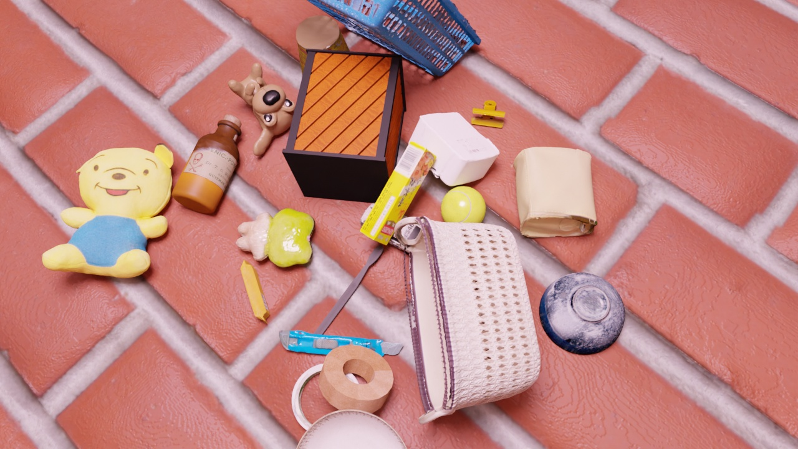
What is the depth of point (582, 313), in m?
0.74
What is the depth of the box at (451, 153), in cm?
86.1
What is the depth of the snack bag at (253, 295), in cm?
82.6
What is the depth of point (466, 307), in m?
0.65
